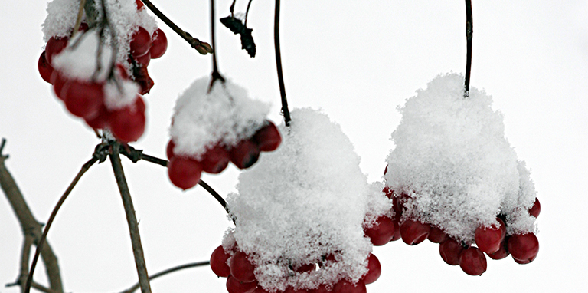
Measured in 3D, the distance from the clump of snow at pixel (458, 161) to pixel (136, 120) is 106 millimetres.
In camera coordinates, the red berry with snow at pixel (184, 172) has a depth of 194 millimetres.
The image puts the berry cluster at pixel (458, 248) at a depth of 254 millimetres.
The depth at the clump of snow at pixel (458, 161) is 248 millimetres.
